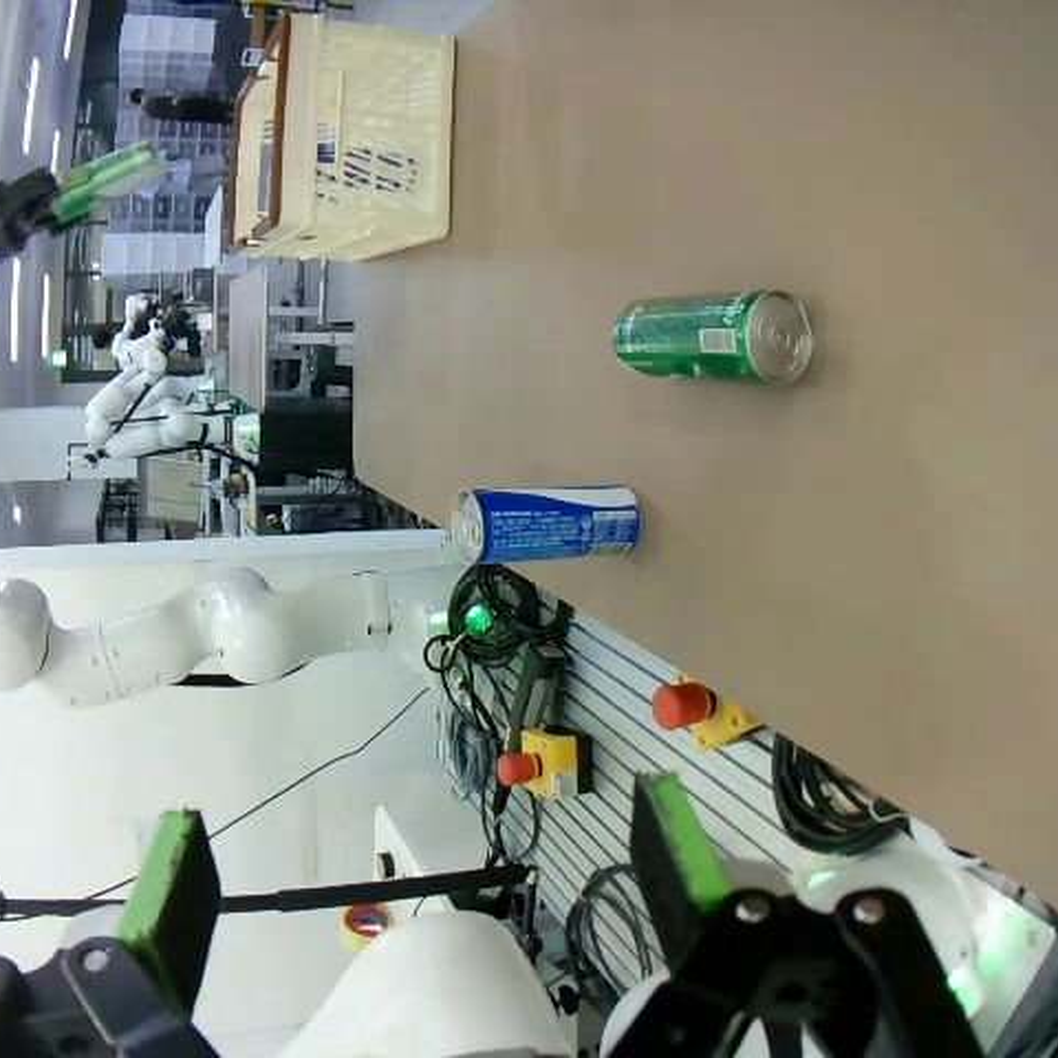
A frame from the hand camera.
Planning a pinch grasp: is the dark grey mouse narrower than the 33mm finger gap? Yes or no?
I can't spot any dark grey mouse.

Where in the image do you see the blue can, and how far from the camera (in mm)?
x=545, y=527, 544mm

